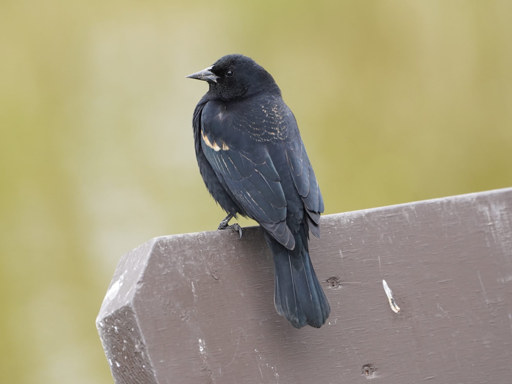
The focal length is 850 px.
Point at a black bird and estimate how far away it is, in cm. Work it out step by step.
Location: (262, 175)
Endpoints: (219, 59), (318, 327)
Size in pixels = √((318 − 219)² + (327 − 59)²) = 286 px
Physical size ≈ 19.0 cm
Distance = focal length × physical size ÷ size in pixels = 850 × 19.0 ÷ 286 = 56.5 cm
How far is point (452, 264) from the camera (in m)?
0.485
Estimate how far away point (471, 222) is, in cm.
49.9
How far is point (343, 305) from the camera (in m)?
0.470
